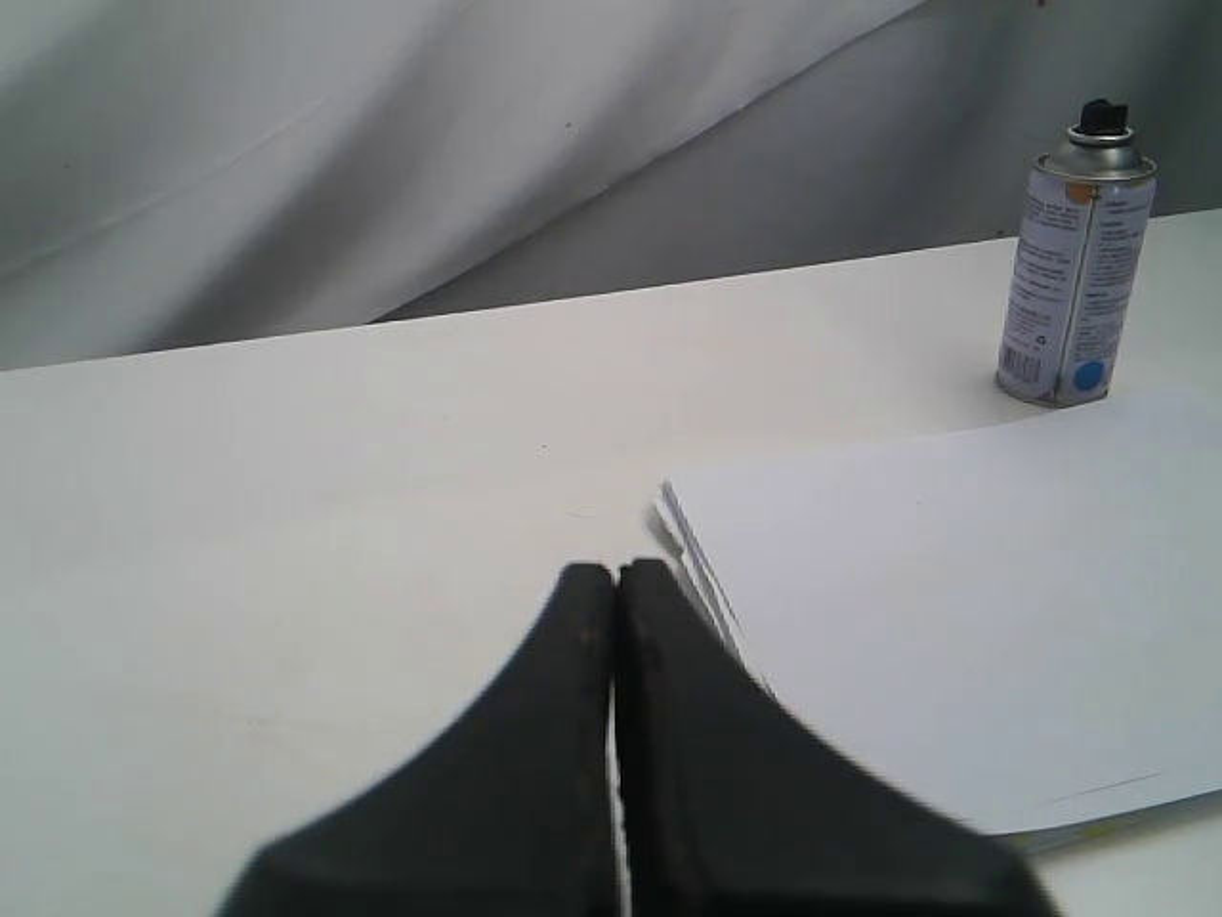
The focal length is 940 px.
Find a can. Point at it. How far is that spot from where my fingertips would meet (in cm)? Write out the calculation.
Where the fingertips would meet: pixel (621, 666), depth ≈ 12.0 cm
Can: pixel (1074, 268), depth ≈ 49.6 cm
Forward = object depth − fingertip depth = 49.6 − 12.0 = 37.6 cm
Right of the fingertips ≈ 24.2 cm
Down from the fingertips ≈ -10.9 cm
Straight-line distance = √(forward² + right² + down²) = √(37.6² + 24.2² + (-10.9)²) = 46.0 cm
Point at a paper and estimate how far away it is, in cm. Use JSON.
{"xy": [955, 595], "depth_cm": 40.2}
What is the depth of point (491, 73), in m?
0.95
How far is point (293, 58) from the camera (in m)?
0.88
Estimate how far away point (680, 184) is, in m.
1.08
